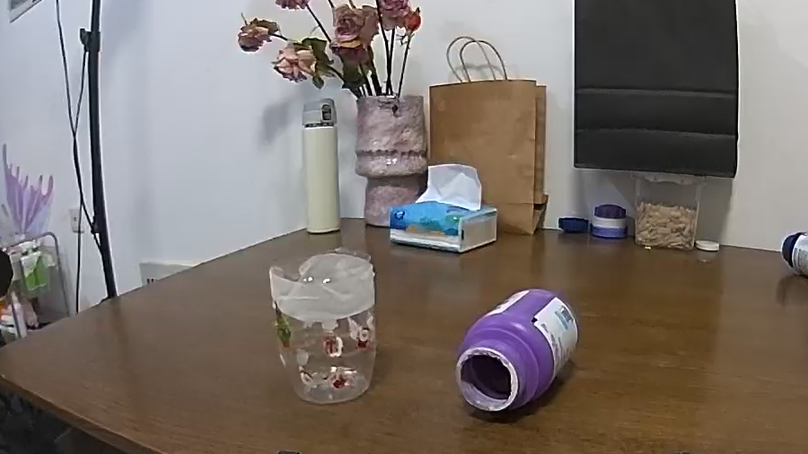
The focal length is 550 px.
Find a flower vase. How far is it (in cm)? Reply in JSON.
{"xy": [389, 157], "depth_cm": 94.7}
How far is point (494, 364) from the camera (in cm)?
34.9
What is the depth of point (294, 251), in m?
0.823
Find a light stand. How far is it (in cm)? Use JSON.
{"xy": [93, 60], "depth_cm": 84.0}
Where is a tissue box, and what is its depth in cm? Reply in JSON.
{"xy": [443, 224], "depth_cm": 79.2}
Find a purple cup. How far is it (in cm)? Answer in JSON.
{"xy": [516, 353], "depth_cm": 33.4}
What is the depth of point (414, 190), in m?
1.001
